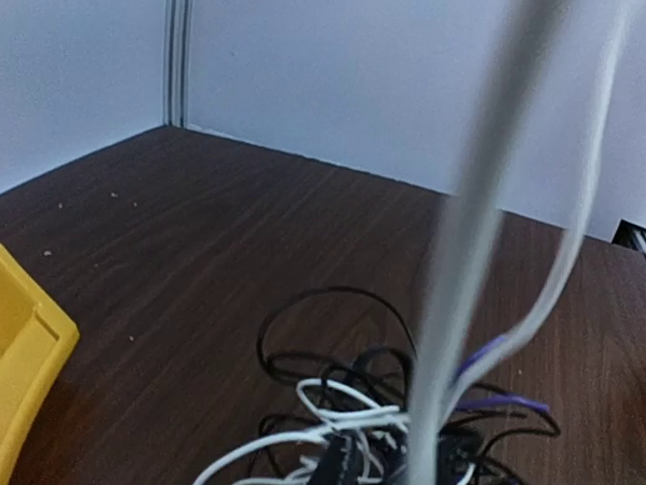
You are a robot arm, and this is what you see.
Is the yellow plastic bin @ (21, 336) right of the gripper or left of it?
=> left
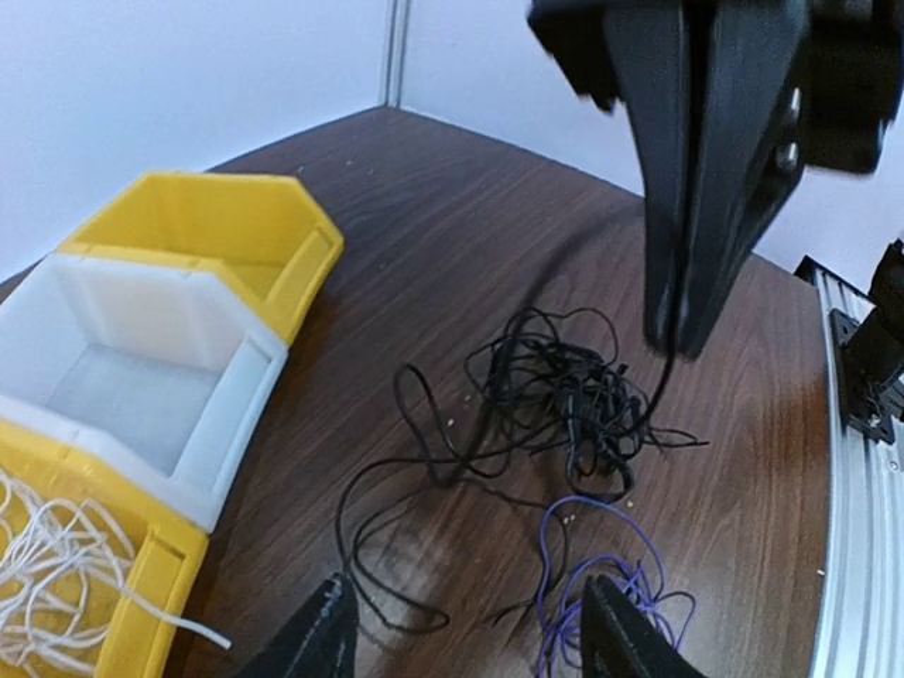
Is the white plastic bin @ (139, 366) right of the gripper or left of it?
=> left
